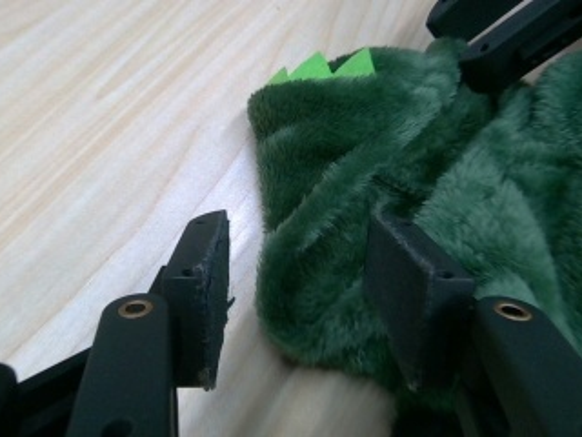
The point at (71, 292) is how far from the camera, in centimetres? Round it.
13cm

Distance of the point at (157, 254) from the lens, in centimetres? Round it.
14cm

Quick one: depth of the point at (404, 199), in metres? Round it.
0.12m

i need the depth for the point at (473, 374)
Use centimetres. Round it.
7cm

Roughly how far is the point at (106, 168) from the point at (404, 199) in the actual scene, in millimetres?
113mm

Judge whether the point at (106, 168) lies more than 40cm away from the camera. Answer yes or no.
no

